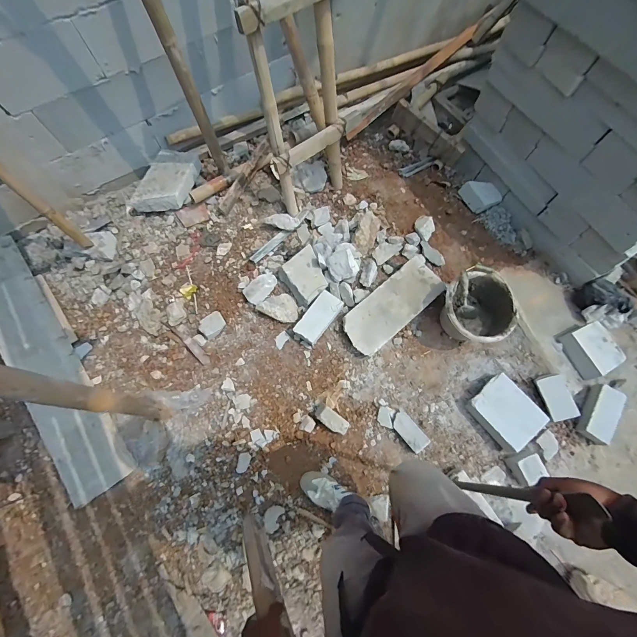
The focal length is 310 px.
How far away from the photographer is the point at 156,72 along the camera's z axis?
1338 mm

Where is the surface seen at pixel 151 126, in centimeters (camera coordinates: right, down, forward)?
(-80.2, -91.7, 150.1)

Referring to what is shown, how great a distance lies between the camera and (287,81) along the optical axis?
1.707 metres

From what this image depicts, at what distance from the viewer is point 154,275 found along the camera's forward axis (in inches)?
58.55

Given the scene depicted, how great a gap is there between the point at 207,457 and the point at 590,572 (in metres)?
1.413

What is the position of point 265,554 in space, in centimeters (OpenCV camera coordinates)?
(-12.1, 54.2, 72.0)

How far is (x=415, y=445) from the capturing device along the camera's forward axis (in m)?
1.226

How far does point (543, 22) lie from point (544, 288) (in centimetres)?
107.6

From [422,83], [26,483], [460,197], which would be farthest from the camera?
[422,83]

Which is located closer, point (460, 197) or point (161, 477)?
point (161, 477)

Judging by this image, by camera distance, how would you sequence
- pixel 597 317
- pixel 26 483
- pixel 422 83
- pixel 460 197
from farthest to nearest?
pixel 422 83 → pixel 460 197 → pixel 597 317 → pixel 26 483

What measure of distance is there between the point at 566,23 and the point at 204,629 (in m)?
2.511

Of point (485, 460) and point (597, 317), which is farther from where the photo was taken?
point (597, 317)

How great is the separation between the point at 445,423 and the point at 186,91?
166.3cm

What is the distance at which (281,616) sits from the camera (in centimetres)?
56.3

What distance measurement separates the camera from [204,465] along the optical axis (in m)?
1.254

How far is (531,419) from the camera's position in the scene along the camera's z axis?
1.234 metres

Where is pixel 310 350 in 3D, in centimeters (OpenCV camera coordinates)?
(-3.3, 14.1, 137.5)

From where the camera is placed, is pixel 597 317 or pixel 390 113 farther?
pixel 390 113

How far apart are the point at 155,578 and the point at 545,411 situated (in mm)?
1586

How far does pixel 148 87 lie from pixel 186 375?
1.266m

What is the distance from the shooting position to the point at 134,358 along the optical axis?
137.7 cm

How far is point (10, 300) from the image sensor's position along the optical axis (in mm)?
1340
